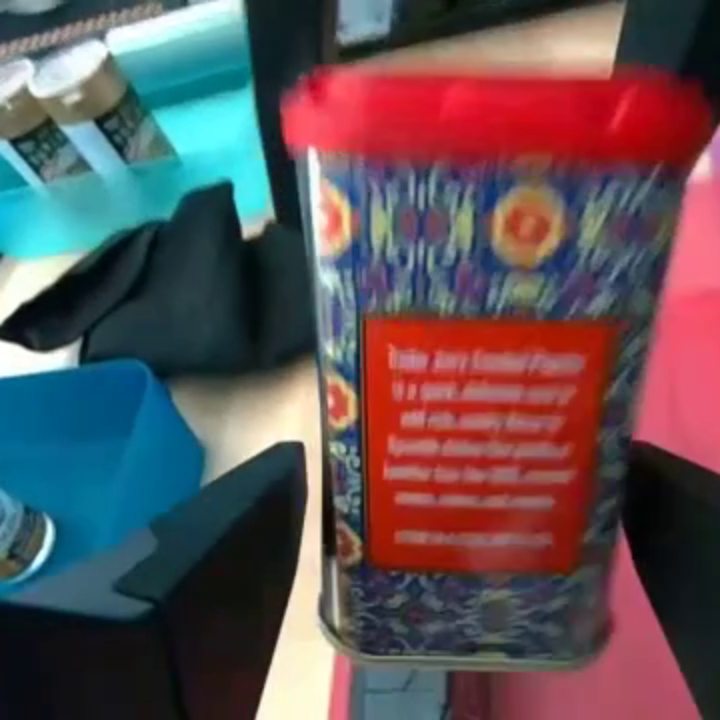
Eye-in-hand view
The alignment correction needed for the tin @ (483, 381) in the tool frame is 0.1 cm right and 2.6 cm up.
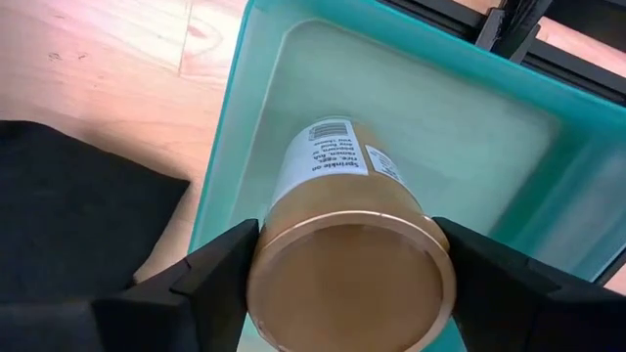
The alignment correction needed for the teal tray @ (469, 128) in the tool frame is 8.2 cm right and 1.7 cm up.
